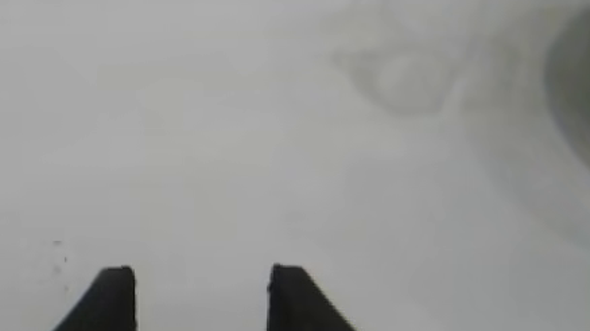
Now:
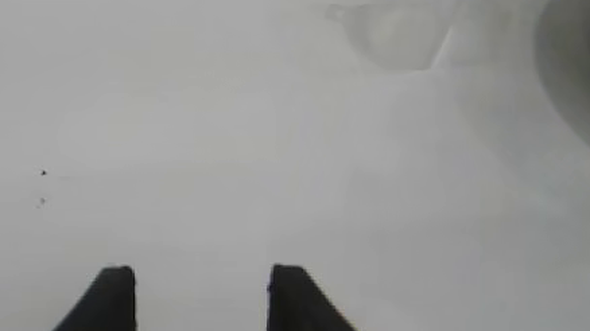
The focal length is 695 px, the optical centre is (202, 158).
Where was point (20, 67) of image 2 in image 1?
[28, 136]
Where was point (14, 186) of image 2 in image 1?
[29, 261]
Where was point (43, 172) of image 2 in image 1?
[58, 244]
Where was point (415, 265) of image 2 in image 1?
[442, 323]
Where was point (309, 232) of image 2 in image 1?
[330, 293]
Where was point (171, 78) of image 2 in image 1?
[180, 138]
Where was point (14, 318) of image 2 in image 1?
out of view
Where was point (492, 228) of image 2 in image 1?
[517, 279]
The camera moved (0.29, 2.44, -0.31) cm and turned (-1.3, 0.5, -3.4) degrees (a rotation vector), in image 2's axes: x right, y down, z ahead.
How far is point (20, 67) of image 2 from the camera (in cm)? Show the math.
Match in image 1: (28, 136)
Lens distortion: small
With the camera's turn undone = (28, 136) rotated by (1.3, -0.5, 3.4) degrees = (23, 110)
Disparity in y = 110 − 67 = 43 px
Pixels from centre = 110 − 158 = -48 px
Depth = (focal length × move down − pixels from centre × move ahead) ÷ disparity = (695 × 2.44 − (-48) × (-0.31)) ÷ 43 = (1695.8 − 14.88) ÷ 43 = 1680.92 ÷ 43 = 39.1 cm
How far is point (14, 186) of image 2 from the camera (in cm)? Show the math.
Match in image 1: (29, 261)
Lens distortion: small
With the camera's turn undone = (29, 261) rotated by (1.3, -0.5, 3.4) degrees = (18, 235)
Disparity in y = 235 − 186 = 49 px
Pixels from centre = 235 − 158 = 77 px
Depth = (focal length × move down − pixels from centre × move ahead) ÷ disparity = (695 × 2.44 − 77 × (-0.31)) ÷ 49 = (1695.8 − (-23.87)) ÷ 49 = 1719.67 ÷ 49 = 35.1 cm
